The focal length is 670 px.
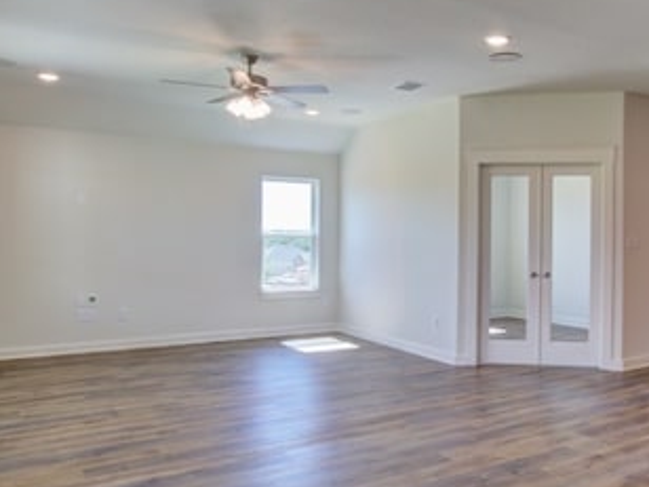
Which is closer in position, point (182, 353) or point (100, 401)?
point (100, 401)

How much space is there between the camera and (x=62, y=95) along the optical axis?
23.5 ft

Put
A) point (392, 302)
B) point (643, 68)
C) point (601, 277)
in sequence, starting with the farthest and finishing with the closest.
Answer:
point (392, 302), point (601, 277), point (643, 68)

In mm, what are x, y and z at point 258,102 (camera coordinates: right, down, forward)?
(-470, -1075, 5267)

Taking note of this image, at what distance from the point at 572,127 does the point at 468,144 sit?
1.02 m

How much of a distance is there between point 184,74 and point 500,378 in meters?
3.86

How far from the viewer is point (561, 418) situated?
14.8 feet

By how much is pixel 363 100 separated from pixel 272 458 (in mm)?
3917

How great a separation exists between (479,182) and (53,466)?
4.23m

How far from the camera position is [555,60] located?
4909mm

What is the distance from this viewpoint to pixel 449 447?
4039mm

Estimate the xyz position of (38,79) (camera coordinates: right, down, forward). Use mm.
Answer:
(-2473, -1470, 6571)

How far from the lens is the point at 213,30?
4.69m

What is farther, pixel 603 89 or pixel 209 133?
pixel 209 133

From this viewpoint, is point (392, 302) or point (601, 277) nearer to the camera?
point (601, 277)

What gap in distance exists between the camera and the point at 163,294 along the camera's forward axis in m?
8.21

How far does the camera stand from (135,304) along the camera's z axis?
8.10 meters

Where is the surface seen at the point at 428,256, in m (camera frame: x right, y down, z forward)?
(1.12, 0.13, 6.97)

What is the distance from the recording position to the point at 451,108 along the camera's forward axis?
6.55 m

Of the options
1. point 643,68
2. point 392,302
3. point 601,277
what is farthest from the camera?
point 392,302

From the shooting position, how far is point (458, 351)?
6.53 m

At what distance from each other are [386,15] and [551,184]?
288cm

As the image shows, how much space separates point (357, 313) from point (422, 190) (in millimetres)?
2101
